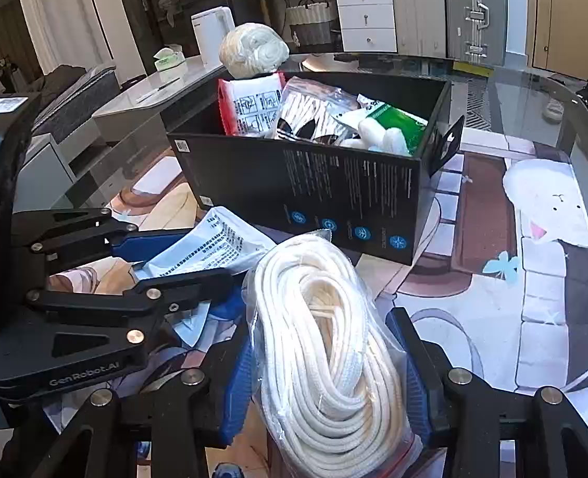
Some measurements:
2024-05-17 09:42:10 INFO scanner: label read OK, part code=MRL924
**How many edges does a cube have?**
A cube has twelve edges.

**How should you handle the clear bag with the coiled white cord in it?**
Grip it firmly around the middle of the coil so the thin plastic doesn't slip or tear.

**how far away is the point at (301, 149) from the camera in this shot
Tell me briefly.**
The point at (301, 149) sits 16.2 centimeters from the camera.

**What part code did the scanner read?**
The scanner read part code MRL924.

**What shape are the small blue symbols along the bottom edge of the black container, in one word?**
Round

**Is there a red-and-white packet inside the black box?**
Yes, a red-and-white packet is standing in the black box.

